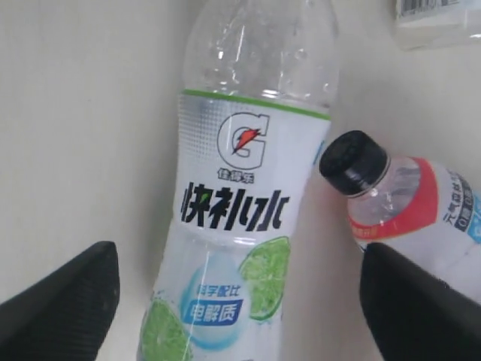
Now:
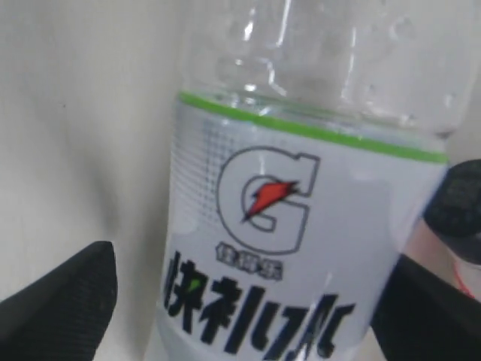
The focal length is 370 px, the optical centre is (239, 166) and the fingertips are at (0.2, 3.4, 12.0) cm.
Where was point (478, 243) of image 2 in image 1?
[345, 177]
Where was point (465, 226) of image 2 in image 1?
[338, 168]
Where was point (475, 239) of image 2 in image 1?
[344, 174]
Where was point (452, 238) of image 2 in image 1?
[333, 177]
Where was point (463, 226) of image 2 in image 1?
[337, 169]
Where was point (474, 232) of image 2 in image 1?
[343, 170]
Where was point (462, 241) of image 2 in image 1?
[338, 177]
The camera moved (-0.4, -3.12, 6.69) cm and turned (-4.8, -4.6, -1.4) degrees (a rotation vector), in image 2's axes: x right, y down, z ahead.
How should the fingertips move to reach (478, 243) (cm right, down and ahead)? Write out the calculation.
Match in image 1: (345, 177)
Lens distortion: small
Without the rotation = (345, 177) rotated by (4.8, 4.6, 1.4) degrees = (378, 149)
Shift in x = 378 - 478 = -100 px
Pixels from centre = 378 - 239 = 139 px
Depth = (focal length * move right - pixels from centre * move ahead) / shift = (370 * (-0.4) - 139 * 6.69) / (-100) = (-148 - 929.91) / (-100) = -1077.91 / (-100) = 10.8 cm
Right of the camera = (x - centre x) * depth / focal length = (478 - 239) * 10.8 / 370 = 7.0 cm
Down from the camera = (y - centre y) * depth / focal length = (243 - 166) * 10.8 / 370 = 2.2 cm
Offset = (right, down, depth) - fingertips = (7.0, 2.2, 10.8) - (0.2, 3.4, 12.0) = (6.8, -1.2, -1.2) cm
Between the fingers? no
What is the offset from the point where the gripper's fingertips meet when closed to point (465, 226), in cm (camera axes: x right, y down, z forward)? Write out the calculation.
Match in image 1: (338, 168)
Lens distortion: small
Without the rotation = (338, 168) rotated by (4.8, 4.6, 1.4) degrees = (371, 139)
Shift in x = 371 - 465 = -94 px
Pixels from centre = 371 - 239 = 132 px
Depth = (focal length * move right - pixels from centre * move ahead) / shift = (370 * (-0.4) - 132 * 6.69) / (-94) = (-148 - 883.08) / (-94) = -1031.08 / (-94) = 11.0 cm
Right of the camera = (x - centre x) * depth / focal length = (465 - 239) * 11.0 / 370 = 6.7 cm
Down from the camera = (y - centre y) * depth / focal length = (226 - 166) * 11.0 / 370 = 1.8 cm
Offset = (right, down, depth) - fingertips = (6.7, 1.8, 11.0) - (0.2, 3.4, 12.0) = (6.5, -1.6, -1.0) cm
Between the fingers? no
